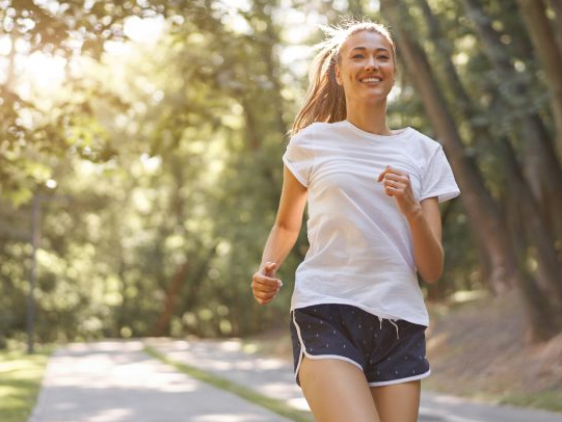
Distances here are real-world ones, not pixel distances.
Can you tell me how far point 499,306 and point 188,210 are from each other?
25.7 m

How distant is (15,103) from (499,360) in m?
12.6

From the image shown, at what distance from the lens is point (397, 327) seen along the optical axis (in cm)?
362

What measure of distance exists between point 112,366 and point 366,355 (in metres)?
23.0

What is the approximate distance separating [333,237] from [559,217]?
16111mm

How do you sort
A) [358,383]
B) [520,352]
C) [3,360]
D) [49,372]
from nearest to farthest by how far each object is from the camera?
1. [358,383]
2. [520,352]
3. [49,372]
4. [3,360]

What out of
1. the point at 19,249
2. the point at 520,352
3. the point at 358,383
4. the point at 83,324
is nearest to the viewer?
the point at 358,383

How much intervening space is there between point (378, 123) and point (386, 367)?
2.81ft

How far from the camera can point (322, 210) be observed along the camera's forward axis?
3.71 metres

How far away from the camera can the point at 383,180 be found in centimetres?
348

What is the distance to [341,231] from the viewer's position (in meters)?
3.66

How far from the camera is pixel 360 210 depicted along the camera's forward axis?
11.9ft

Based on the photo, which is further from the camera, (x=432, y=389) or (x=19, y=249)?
(x=19, y=249)

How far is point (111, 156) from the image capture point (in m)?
9.15

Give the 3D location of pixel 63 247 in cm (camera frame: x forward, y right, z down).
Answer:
(4827, -950, 161)

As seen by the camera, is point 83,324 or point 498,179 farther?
point 83,324

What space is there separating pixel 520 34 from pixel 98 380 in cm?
989

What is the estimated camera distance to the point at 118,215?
50693mm

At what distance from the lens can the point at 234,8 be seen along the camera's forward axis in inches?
355

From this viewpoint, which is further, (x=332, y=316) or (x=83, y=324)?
(x=83, y=324)

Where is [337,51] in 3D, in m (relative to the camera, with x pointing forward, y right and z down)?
(4.01, 0.20, -0.58)

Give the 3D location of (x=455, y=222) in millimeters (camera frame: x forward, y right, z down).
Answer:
(34640, 5462, 374)

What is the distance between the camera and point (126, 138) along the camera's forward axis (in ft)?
126
